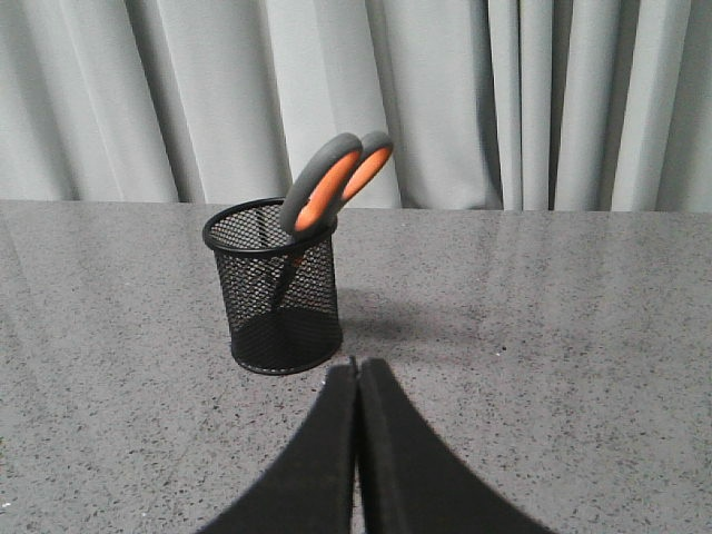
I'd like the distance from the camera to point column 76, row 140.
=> 722 mm
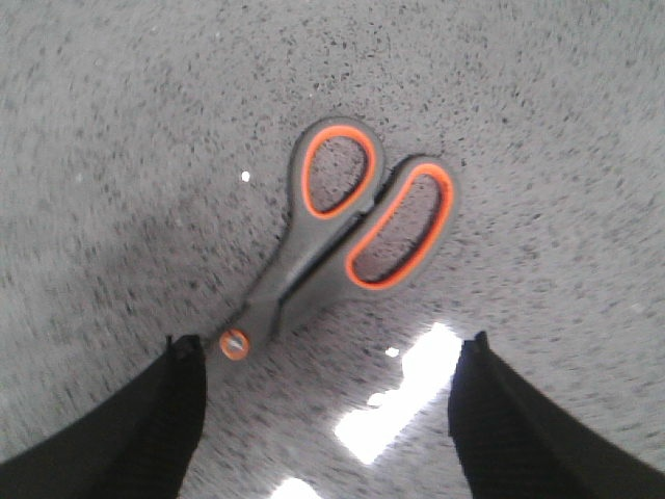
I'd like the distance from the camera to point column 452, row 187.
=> 230 mm
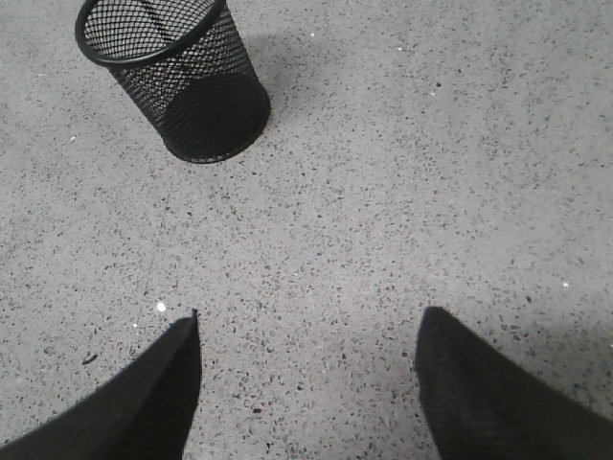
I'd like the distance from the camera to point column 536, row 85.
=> 291 mm
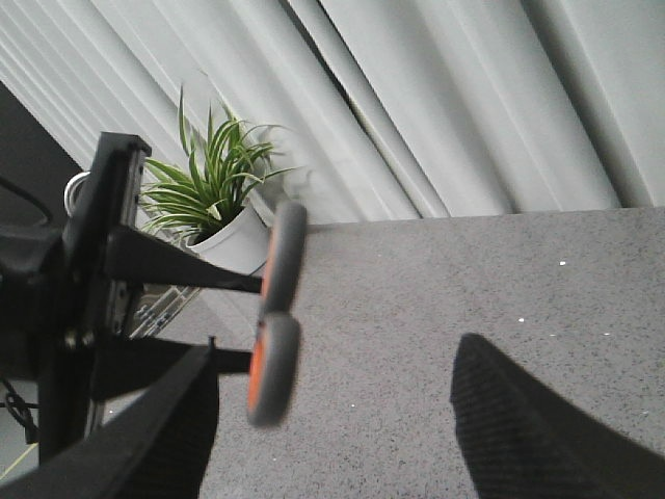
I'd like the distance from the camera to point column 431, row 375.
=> 589 mm
